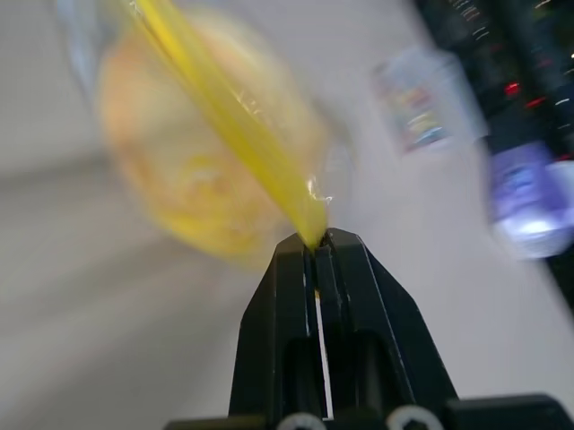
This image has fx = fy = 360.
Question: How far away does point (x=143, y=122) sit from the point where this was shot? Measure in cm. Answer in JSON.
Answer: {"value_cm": 17.9}

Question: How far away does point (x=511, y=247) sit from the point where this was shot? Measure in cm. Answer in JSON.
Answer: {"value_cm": 43.1}

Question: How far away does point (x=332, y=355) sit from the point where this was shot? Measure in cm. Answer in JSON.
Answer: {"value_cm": 6.6}

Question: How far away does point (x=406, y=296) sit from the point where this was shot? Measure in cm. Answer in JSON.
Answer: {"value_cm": 7.0}

